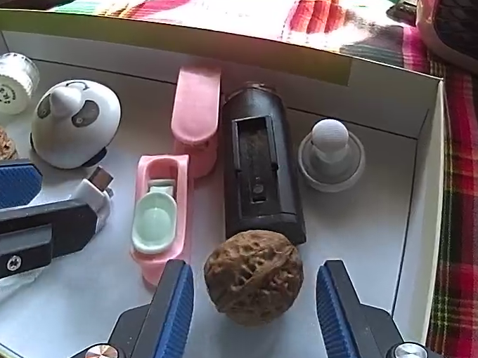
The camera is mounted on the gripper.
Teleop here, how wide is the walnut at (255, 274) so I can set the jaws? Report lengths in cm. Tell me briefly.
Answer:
It measures about 2.9 cm.
